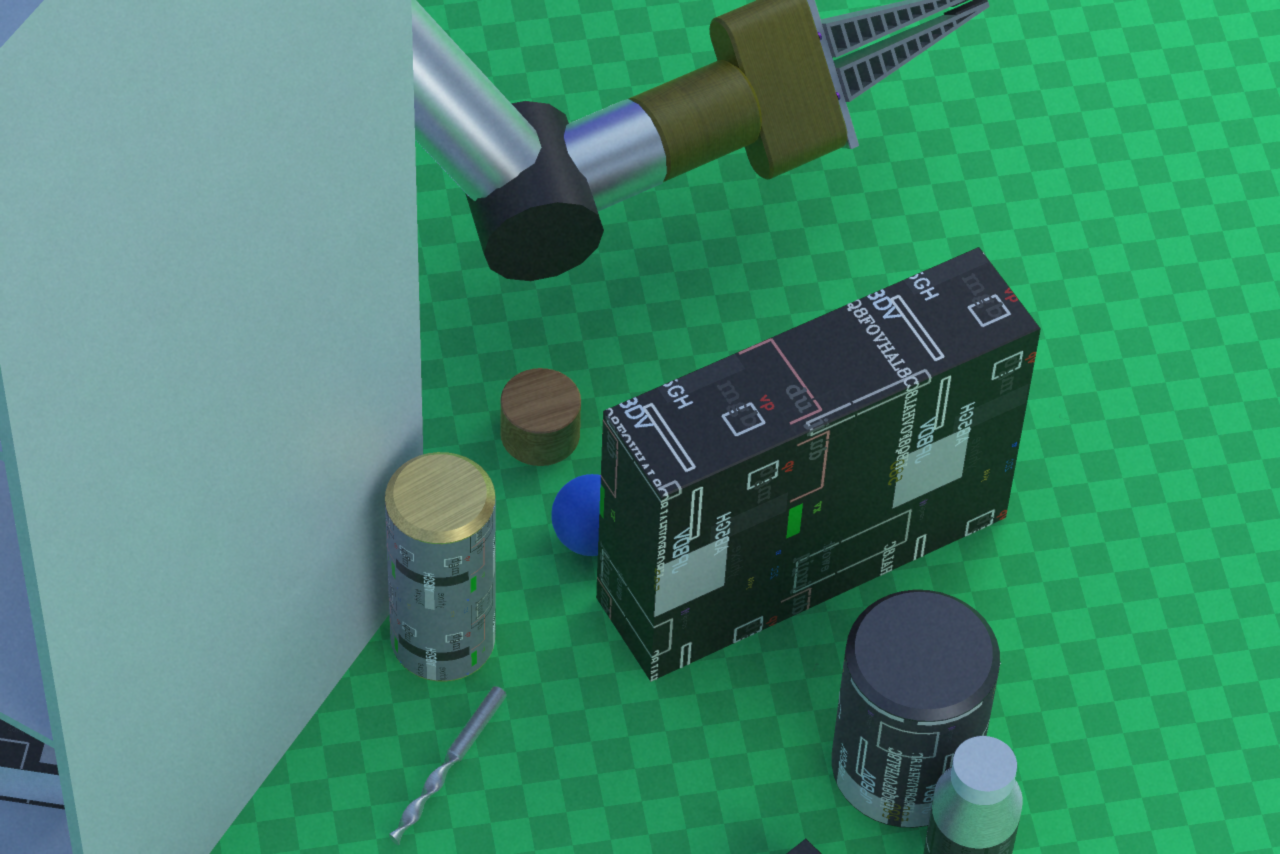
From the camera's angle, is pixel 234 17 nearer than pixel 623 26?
Yes

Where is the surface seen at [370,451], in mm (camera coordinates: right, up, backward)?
(-128, -12, -1929)

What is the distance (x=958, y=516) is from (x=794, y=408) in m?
0.17

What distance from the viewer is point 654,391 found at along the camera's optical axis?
1.94 meters

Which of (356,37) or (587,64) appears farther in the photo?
(587,64)

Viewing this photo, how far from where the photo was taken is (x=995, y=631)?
6.785ft

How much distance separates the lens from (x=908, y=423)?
1977 mm

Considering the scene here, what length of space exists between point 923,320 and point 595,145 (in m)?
0.22

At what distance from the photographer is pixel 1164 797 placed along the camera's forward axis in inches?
79.31

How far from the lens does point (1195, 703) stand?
2047 mm

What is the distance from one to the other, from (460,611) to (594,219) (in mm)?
223

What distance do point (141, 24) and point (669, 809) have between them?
638 mm

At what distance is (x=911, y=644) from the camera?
1932mm

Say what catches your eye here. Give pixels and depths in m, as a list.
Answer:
- can (910, 701): 1.914 m

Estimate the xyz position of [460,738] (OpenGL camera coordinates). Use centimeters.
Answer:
(-8.9, -15.5, -201.3)

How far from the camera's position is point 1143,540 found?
6.900ft

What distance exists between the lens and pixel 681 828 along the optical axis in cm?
199.6

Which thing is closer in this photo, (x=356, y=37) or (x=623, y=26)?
(x=356, y=37)
